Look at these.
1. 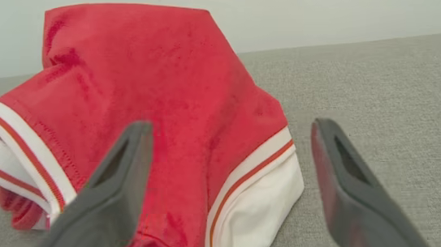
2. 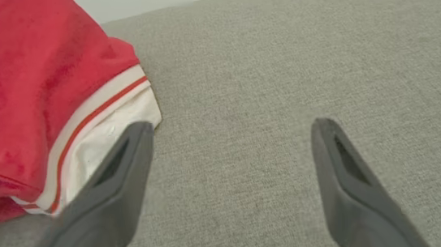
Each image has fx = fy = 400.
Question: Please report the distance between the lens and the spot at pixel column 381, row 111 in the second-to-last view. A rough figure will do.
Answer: around 33 cm

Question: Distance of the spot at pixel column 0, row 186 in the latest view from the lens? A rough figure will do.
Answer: around 21 cm

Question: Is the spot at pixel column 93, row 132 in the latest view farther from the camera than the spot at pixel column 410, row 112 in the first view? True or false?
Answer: false

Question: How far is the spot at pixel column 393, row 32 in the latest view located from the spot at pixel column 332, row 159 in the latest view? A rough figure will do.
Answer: around 28 cm

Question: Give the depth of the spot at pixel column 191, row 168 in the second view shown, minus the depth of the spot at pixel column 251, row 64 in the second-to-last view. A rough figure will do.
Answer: -19 cm

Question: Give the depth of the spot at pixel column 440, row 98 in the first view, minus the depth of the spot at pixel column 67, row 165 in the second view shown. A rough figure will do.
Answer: 10 cm

